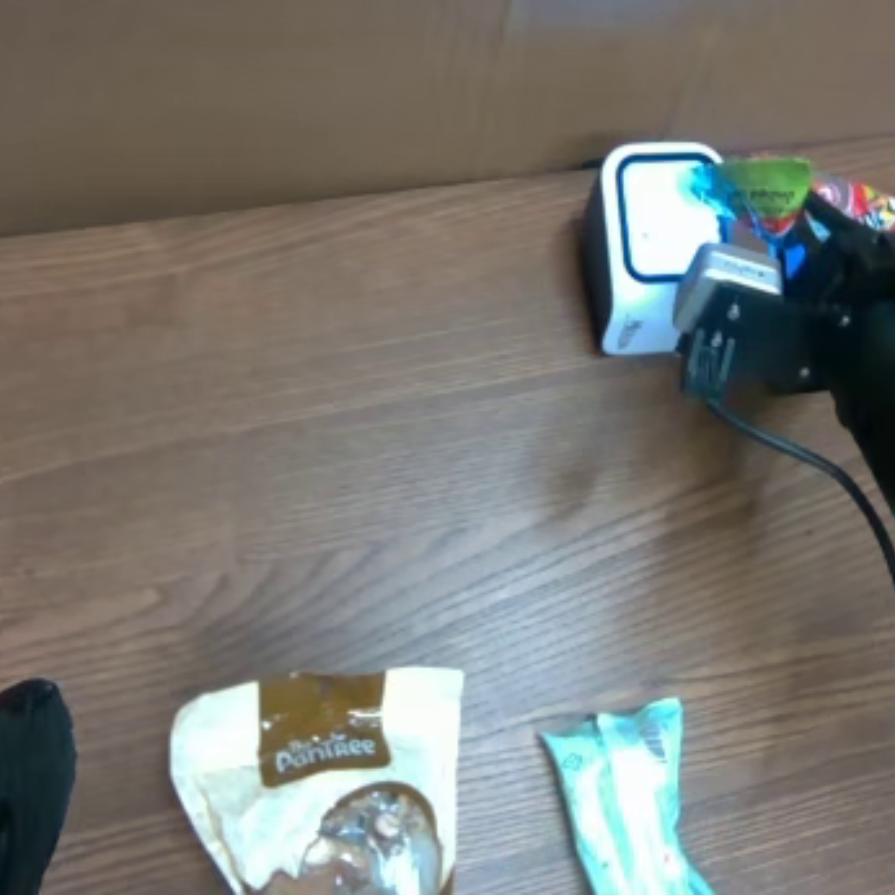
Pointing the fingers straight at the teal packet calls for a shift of 6 centimetres right and 31 centimetres down.
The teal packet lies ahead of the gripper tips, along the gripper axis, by 28 centimetres.
